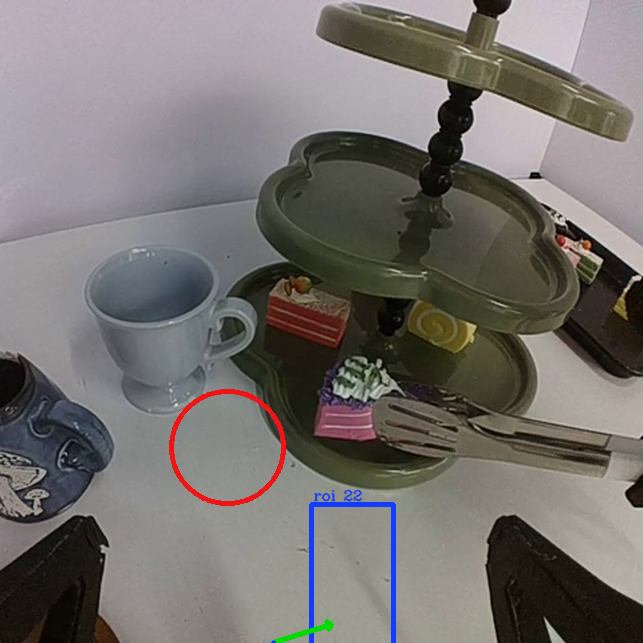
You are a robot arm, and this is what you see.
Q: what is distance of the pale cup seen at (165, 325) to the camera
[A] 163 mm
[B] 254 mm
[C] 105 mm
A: B
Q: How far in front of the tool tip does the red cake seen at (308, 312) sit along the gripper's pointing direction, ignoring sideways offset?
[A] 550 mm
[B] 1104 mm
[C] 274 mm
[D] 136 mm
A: C
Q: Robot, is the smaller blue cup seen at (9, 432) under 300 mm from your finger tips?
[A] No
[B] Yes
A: B
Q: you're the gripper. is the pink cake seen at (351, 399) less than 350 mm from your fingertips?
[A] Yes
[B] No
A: A
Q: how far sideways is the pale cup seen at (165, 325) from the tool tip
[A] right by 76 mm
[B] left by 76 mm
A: B
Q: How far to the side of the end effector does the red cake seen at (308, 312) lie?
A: Right by 9 mm
